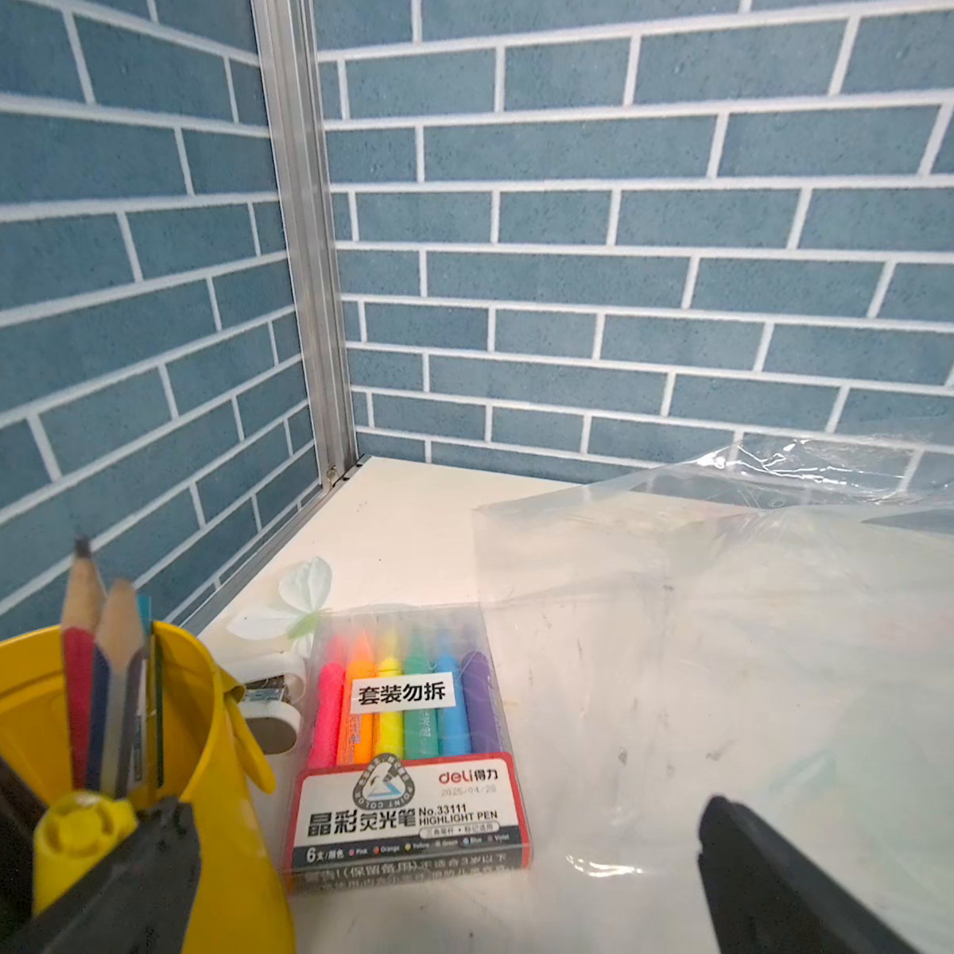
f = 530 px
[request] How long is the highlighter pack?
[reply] About 132 millimetres
